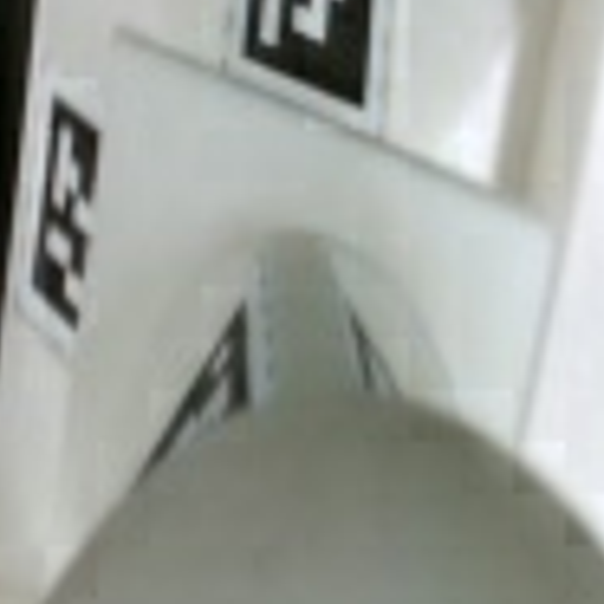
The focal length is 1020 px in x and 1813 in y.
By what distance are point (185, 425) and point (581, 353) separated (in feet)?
0.274

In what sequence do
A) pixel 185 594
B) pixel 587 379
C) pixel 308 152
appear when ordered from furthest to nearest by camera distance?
pixel 587 379 > pixel 308 152 > pixel 185 594

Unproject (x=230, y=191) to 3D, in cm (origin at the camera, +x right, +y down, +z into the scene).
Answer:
(-0.9, -0.7, 12.4)

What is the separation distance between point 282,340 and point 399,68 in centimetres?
7.7

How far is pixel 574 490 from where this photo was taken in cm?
17.4

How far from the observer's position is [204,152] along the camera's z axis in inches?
4.83

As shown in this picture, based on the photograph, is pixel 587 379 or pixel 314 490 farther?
pixel 587 379

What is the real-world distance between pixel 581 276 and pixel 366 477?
10.8cm

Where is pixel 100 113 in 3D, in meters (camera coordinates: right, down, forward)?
(-0.033, -0.017, 0.167)

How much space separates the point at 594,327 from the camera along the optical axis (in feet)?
0.554

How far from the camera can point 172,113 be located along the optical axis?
122mm

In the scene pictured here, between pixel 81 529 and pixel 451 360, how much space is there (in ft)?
0.159

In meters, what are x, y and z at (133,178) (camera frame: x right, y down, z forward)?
(-0.020, -0.008, 0.122)

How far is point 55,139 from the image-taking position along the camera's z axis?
173mm

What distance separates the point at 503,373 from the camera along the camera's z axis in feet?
0.432

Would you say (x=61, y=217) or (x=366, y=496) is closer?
(x=366, y=496)

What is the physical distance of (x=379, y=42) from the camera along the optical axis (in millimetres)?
169

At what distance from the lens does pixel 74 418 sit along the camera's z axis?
0.418 ft

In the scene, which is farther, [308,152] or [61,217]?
[61,217]

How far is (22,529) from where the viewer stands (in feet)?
0.611

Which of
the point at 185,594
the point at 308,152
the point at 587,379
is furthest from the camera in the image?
the point at 587,379

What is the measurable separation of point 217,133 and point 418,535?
64 millimetres

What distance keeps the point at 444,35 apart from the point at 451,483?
0.362ft
